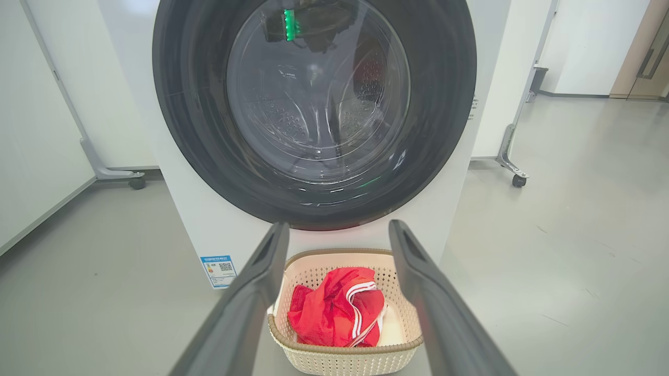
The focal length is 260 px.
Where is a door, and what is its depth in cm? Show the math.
Pixel: (434, 115)
Edge pixels: (163, 115), (468, 115)
Apparent span = 468 - 163 = 305 px
Actual span ≈ 44.6 cm
Distance = focal length * actual span / apparent span = 260 * 44.6 / 305 = 38.0 cm
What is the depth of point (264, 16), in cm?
34.9
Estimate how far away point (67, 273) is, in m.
0.643
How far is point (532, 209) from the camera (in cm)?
90.1
